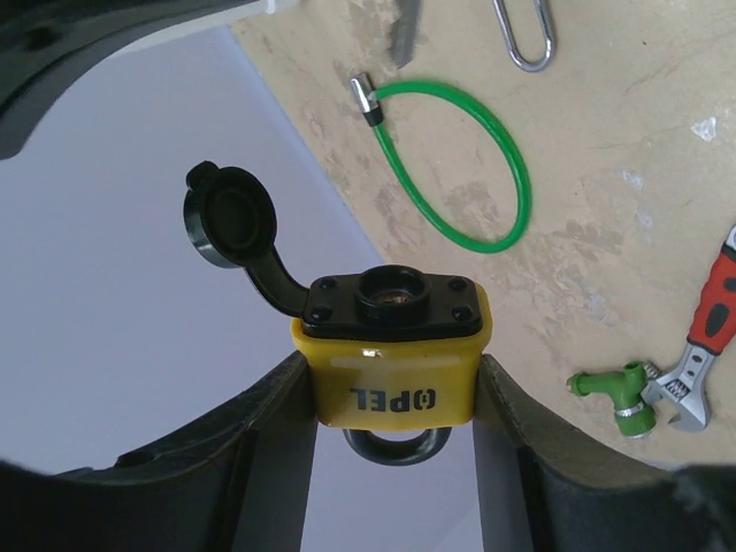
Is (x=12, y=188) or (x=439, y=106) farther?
(x=12, y=188)

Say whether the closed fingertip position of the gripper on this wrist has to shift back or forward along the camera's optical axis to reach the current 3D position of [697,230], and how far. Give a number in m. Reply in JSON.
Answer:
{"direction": "forward", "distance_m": 0.210}

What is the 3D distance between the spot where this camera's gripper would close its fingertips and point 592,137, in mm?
329

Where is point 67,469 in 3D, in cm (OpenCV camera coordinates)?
(-35.3, 22.9, 62.0)

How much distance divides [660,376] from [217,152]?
655 mm

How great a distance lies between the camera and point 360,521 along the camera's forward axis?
29.13 inches

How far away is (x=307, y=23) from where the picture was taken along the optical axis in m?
0.605

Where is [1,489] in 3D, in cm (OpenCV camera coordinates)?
(-2.7, 1.6, 4.0)

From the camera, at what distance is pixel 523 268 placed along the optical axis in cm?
54.0

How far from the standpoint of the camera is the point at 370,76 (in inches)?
22.25

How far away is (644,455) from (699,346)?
0.222 metres

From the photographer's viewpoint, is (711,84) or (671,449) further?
(671,449)

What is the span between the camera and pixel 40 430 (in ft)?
2.018

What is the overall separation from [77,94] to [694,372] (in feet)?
2.645

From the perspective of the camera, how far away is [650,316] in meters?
0.437

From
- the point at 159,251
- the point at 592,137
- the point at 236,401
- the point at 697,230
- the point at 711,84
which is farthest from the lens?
the point at 159,251

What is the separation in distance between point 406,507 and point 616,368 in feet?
1.403

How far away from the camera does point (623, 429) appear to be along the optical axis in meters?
0.497

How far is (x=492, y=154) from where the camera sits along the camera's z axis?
48.4 centimetres

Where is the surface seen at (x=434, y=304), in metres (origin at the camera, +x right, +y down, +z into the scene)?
(0.017, 0.007, 0.124)

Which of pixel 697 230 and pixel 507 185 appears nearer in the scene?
pixel 697 230

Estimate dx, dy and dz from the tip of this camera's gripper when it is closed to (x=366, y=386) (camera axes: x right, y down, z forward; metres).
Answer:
(-0.009, 0.002, -0.025)

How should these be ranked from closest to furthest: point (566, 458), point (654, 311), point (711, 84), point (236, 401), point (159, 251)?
point (566, 458)
point (236, 401)
point (711, 84)
point (654, 311)
point (159, 251)

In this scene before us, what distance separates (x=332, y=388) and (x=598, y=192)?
36.9cm

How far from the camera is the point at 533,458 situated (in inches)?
2.81

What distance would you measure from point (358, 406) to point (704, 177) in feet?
1.113

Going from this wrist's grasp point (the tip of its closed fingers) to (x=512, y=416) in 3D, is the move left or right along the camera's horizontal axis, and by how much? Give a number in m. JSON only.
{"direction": "right", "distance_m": 0.018}
